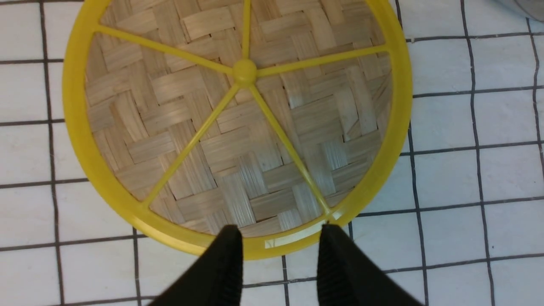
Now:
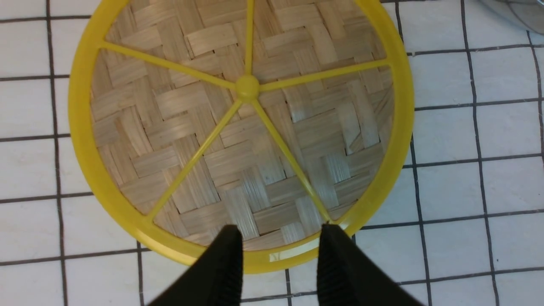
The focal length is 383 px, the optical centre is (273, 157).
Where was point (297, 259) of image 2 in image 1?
[293, 245]
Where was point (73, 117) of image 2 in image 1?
[67, 101]
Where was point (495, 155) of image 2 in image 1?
[492, 143]
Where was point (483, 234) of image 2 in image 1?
[479, 221]
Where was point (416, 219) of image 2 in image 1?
[413, 207]
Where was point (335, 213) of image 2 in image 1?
[332, 200]
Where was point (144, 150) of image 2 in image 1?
[139, 136]
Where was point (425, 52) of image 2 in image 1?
[424, 38]
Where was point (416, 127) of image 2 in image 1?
[414, 114]
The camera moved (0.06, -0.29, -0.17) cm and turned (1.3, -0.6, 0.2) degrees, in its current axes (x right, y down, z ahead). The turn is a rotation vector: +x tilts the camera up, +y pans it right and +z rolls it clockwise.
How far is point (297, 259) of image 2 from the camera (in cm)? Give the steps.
Match in image 1: (293, 245)
Lens distortion: small
With the camera's turn undone = (293, 245) rotated by (-1.3, 0.6, -0.2) degrees = (297, 254)
Shift in y = 254 - 259 = -5 px, too small to triangulate
Depth by eye ~ 23.1 cm
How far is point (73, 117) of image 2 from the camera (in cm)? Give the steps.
Match in image 1: (67, 101)
Lens distortion: small
With the camera's turn undone = (67, 101) rotated by (-1.3, 0.6, -0.2) degrees = (73, 111)
Shift in y = 111 - 117 = -6 px, too small to triangulate
Depth by eye ~ 23.3 cm
